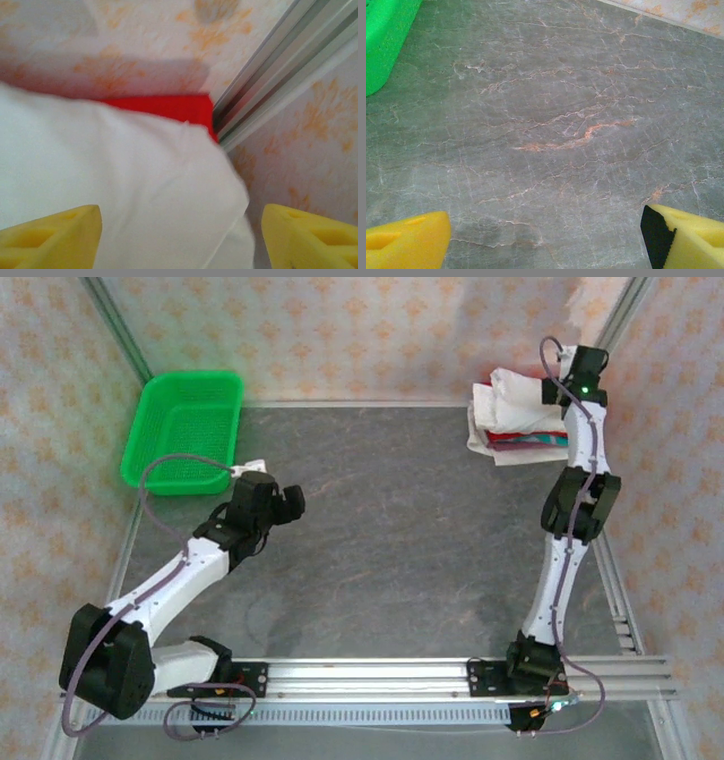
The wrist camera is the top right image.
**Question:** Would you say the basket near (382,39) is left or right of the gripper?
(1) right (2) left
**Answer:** (2) left

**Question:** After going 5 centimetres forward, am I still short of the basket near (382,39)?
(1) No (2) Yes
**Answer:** (2) Yes

